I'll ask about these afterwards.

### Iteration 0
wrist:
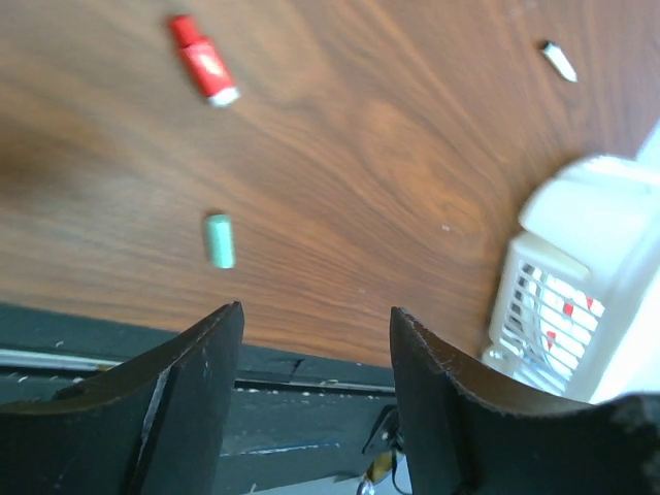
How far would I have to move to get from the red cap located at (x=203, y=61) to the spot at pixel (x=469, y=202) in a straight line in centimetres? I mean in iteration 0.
~29.9 cm

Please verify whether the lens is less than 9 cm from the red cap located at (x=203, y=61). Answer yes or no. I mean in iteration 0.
No


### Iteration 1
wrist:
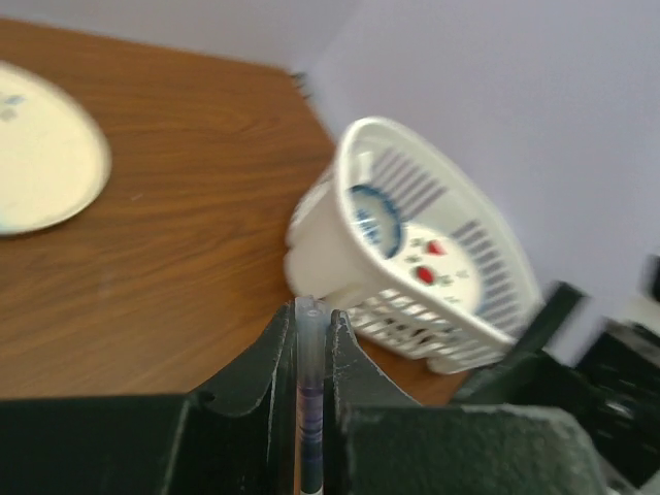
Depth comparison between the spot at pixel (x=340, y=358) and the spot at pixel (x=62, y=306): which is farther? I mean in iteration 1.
I think the spot at pixel (x=62, y=306).

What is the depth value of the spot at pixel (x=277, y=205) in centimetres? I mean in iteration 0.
The depth is 25.4 cm.

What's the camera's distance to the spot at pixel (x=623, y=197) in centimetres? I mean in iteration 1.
It's about 60.0 cm away.

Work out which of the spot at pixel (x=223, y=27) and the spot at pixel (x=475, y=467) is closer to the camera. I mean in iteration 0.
The spot at pixel (x=475, y=467) is closest.

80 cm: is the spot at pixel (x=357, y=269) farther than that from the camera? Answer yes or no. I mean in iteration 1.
No

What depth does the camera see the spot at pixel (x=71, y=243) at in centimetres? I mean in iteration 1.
About 38.5 cm from the camera.

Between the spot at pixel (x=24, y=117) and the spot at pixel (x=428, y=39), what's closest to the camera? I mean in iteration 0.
Should be the spot at pixel (x=24, y=117).

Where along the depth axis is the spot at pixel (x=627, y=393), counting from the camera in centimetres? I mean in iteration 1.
25.5 cm from the camera.

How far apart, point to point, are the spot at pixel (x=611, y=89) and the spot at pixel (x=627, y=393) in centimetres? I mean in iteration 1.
Close to 50.9 cm.

